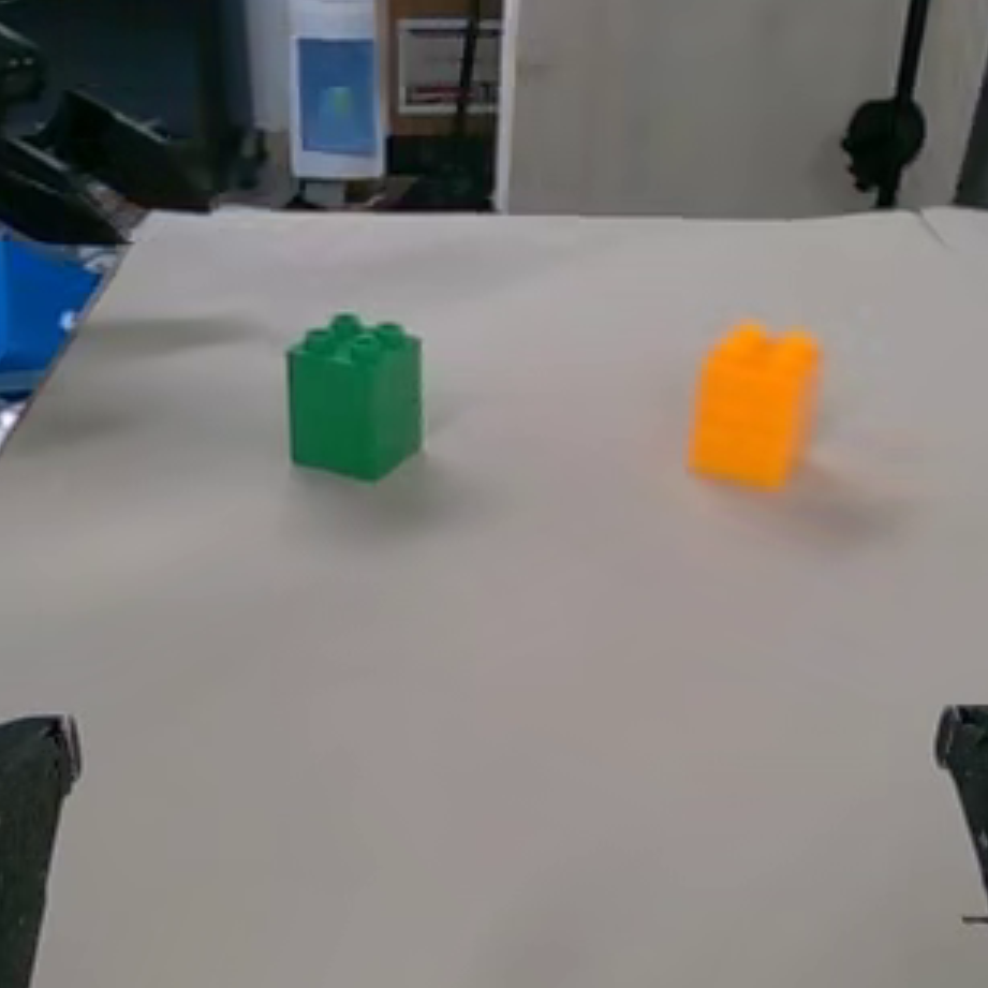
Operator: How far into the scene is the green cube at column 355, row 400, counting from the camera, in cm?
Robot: approximately 38.1 centimetres
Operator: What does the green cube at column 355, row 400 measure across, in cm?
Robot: approximately 4.3 centimetres
